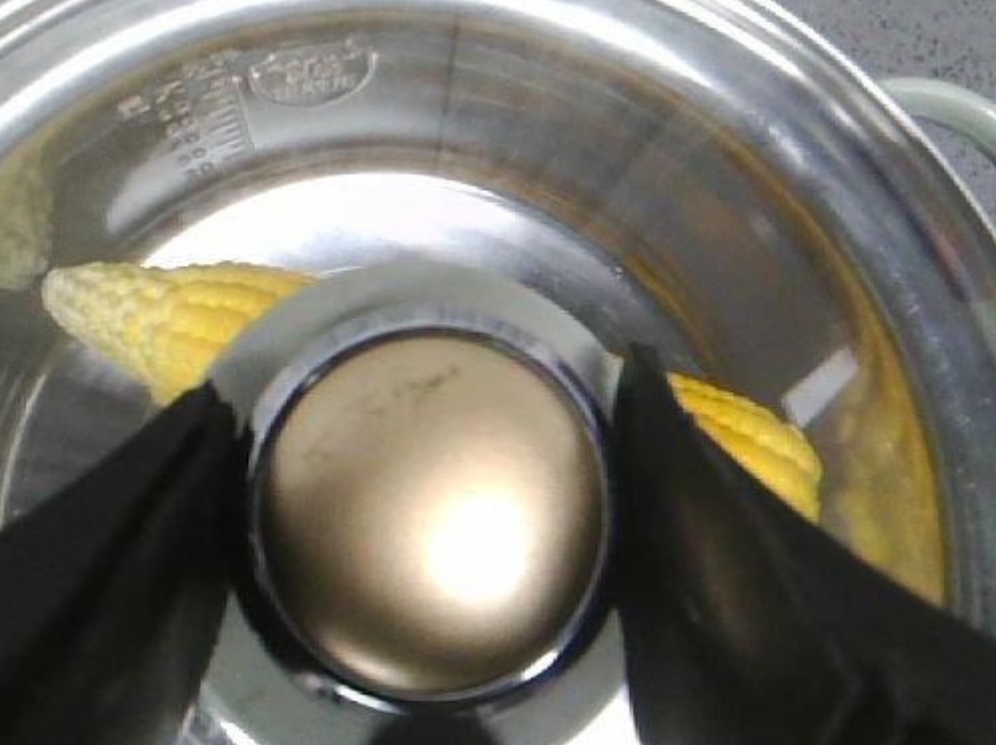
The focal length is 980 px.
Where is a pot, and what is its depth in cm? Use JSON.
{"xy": [321, 77], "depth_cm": 21.6}
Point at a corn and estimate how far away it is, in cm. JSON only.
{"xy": [161, 325], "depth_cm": 21.5}
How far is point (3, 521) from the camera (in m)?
0.210
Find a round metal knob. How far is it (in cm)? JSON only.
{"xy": [433, 471], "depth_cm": 10.5}
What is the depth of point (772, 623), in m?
0.078
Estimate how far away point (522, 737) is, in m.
0.107
